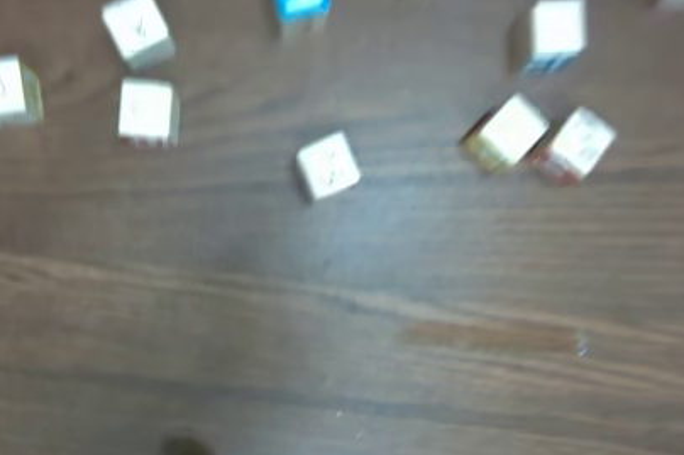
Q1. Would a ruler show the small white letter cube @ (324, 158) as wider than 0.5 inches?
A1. Yes.

